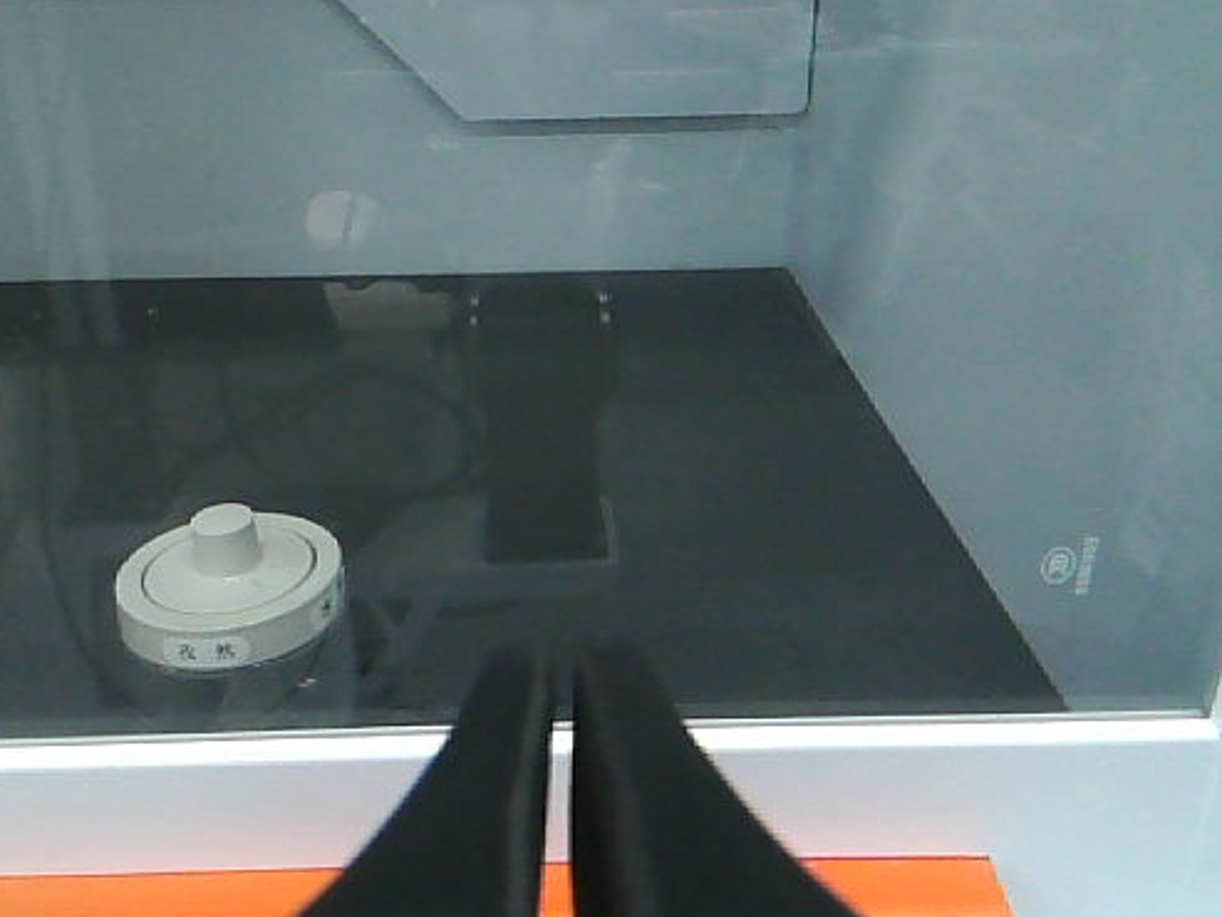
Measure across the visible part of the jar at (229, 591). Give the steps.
True size ≈ 6.3 cm
Edge pixels: (229, 504), (229, 675)
Size in the image = 675 − 504 = 171 px
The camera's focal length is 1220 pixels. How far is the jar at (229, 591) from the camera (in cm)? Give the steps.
Depth = focal length × true size ÷ size in the image = 1220 × 6.3 ÷ 171 = 44.9 cm
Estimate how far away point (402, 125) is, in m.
0.870
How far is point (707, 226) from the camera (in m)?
0.894
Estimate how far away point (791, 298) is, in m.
0.876
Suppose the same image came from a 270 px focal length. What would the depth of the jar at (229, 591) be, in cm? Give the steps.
Depth = focal length × true size ÷ size in the image = 270 × 6.3 ÷ 171 = 9.9 cm
